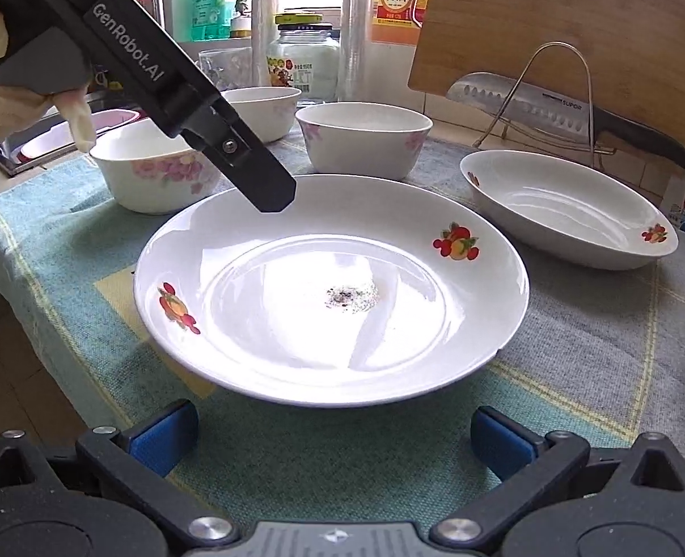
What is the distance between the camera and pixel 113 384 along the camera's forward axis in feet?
0.53

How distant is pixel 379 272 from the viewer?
226 mm

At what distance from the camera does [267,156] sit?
15.2 cm

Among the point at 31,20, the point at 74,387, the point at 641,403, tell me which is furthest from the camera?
the point at 74,387

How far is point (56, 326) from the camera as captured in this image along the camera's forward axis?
7.41 inches

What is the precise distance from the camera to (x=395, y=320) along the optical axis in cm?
19.5

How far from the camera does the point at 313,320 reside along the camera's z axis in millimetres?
193

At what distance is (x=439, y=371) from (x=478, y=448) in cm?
3.6

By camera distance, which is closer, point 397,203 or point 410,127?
point 397,203

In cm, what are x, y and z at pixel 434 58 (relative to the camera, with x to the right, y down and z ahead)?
(11.4, -27.8, 47.1)

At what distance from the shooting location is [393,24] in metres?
0.56

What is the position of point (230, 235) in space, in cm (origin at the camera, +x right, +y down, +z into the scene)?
(-6.4, -2.5, 23.5)

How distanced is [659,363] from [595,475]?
16.0cm

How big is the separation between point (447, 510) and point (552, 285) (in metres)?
0.16

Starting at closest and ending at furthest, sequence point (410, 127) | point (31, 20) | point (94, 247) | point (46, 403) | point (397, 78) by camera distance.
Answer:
point (31, 20) < point (94, 247) < point (410, 127) < point (397, 78) < point (46, 403)

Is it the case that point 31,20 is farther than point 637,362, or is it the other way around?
point 637,362

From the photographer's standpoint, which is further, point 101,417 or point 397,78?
point 397,78

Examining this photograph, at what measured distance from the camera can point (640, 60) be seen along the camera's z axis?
1.125 feet

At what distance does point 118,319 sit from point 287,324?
90mm

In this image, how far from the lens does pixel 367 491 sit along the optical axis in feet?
0.42

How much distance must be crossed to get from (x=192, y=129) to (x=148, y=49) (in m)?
0.03

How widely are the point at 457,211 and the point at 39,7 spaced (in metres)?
0.24

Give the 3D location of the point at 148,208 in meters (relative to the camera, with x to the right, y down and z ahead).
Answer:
(-0.137, -0.051, 0.275)
